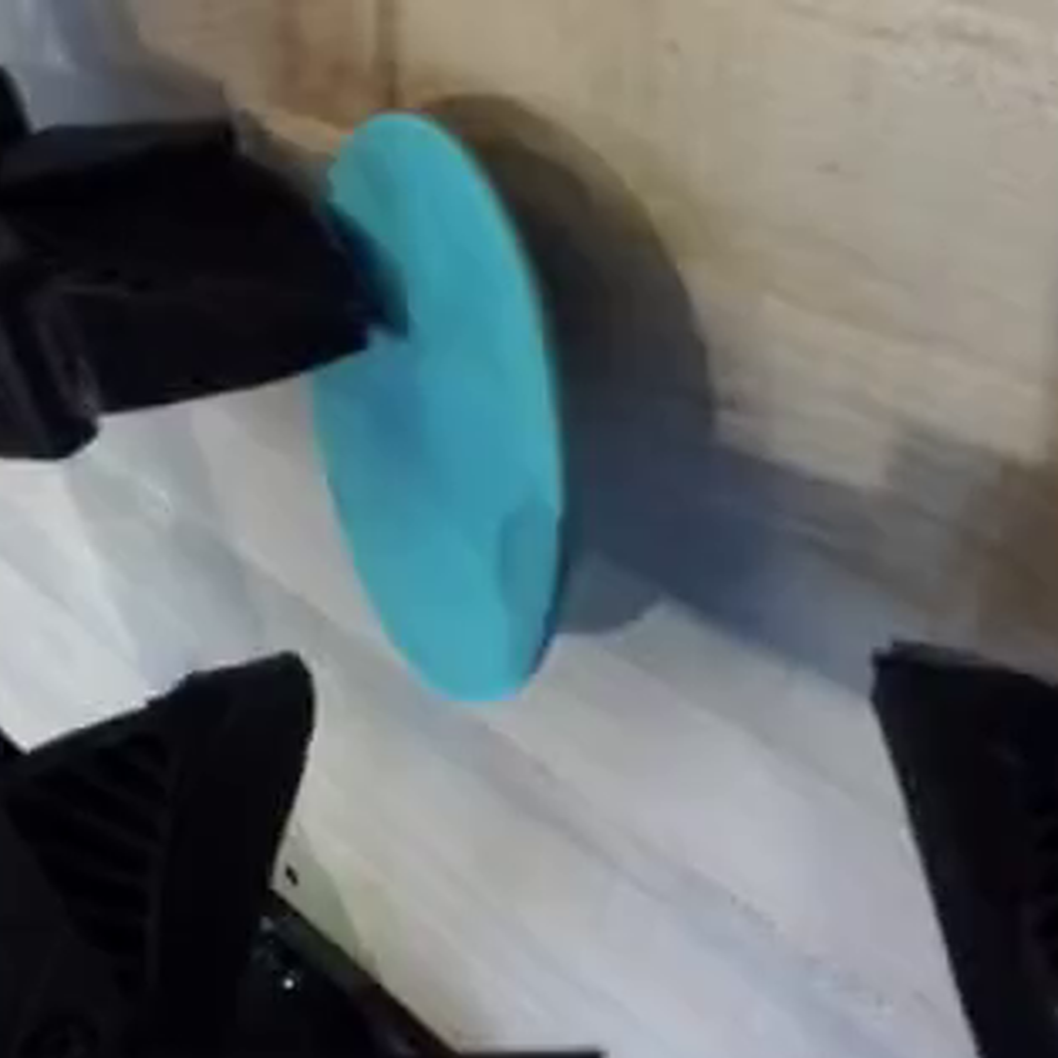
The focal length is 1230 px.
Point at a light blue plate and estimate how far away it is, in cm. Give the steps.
Location: (439, 426)
Edges: (404, 117), (468, 700)
Size in the image = √((468 - 404)² + (700 - 117)²) = 587 px
Real size ≈ 11.2 cm
Distance from the camera = focal length × real size / size in the image = 1230 × 11.2 / 587 = 23.5 cm
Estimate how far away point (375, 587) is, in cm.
28.2
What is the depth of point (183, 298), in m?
0.226
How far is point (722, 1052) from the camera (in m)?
0.299
